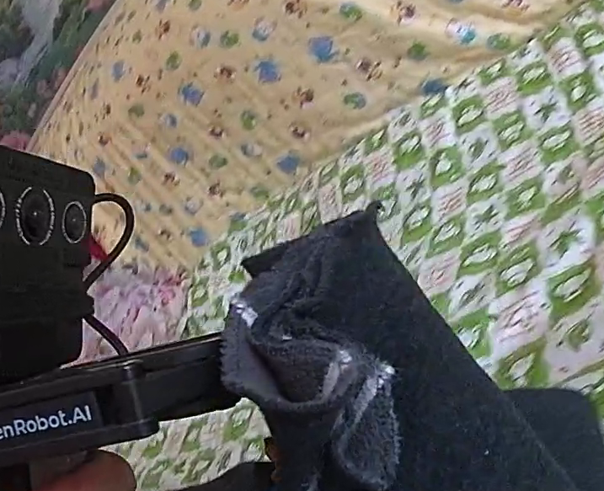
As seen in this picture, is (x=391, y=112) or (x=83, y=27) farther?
(x=83, y=27)

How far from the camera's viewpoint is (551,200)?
0.39m

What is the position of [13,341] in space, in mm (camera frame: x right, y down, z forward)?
(-99, 29, 155)

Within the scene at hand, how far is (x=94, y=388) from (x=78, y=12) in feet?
3.58

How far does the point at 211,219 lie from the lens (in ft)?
2.67

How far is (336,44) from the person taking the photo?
610 millimetres

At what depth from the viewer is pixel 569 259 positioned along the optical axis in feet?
1.03

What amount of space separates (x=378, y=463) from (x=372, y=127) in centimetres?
59.9

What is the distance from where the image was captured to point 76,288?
0.20 meters

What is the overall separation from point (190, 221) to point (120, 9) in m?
0.42

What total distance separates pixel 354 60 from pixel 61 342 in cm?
53.2

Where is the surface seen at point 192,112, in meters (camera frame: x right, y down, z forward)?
(-0.156, -0.196, 0.722)

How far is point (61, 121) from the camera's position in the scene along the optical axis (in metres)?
0.90

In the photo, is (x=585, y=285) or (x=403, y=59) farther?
(x=403, y=59)

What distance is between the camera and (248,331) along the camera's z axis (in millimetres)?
117

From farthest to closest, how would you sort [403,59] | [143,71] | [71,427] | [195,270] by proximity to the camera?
[195,270] > [143,71] > [403,59] > [71,427]

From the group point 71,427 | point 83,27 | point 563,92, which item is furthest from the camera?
point 83,27

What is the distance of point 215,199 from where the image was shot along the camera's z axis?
2.613ft

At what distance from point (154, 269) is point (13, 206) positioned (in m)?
0.73

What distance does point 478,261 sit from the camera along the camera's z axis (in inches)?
15.86

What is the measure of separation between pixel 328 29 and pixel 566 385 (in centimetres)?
51.0

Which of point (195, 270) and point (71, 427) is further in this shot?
point (195, 270)

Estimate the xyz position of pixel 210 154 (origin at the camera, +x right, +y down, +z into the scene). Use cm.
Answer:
(-13.5, -13.8, 75.6)
